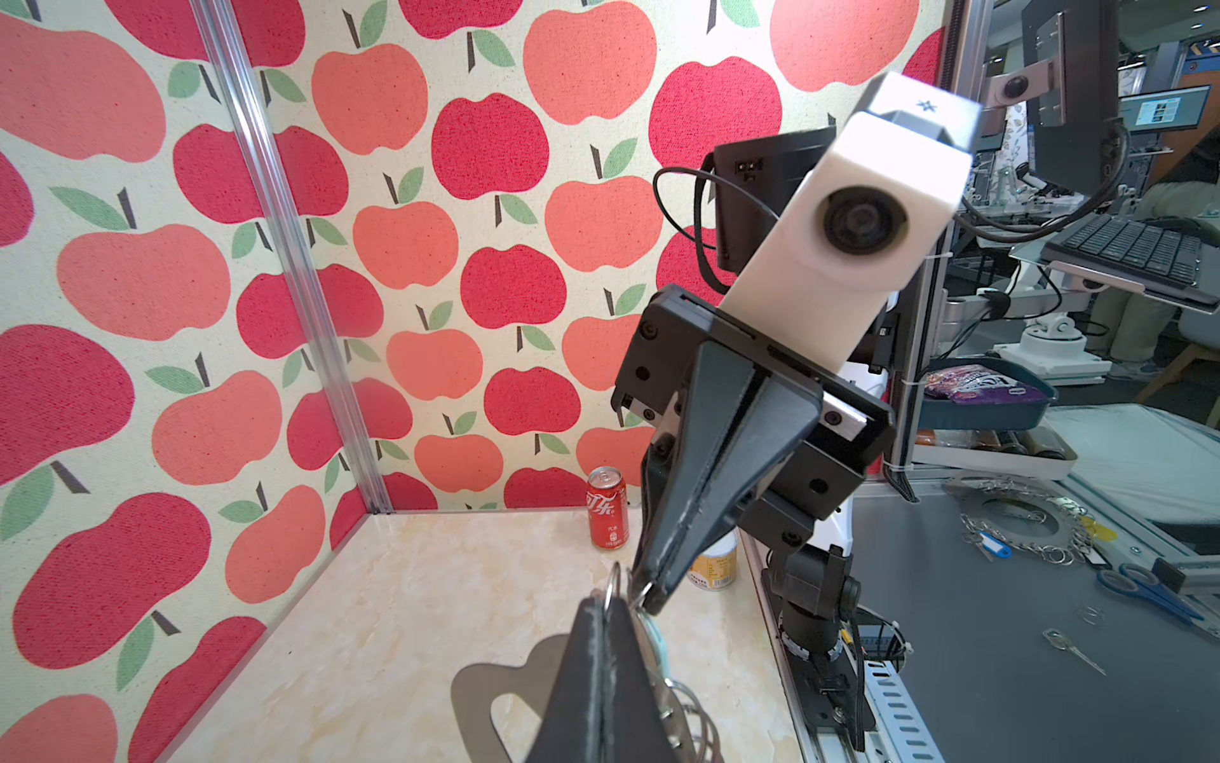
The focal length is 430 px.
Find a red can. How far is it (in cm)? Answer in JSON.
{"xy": [607, 491], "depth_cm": 66.5}
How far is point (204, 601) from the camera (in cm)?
58.6
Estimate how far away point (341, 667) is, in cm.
56.9
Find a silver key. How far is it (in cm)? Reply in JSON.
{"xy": [1061, 642], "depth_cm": 50.0}
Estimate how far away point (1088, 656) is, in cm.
48.4
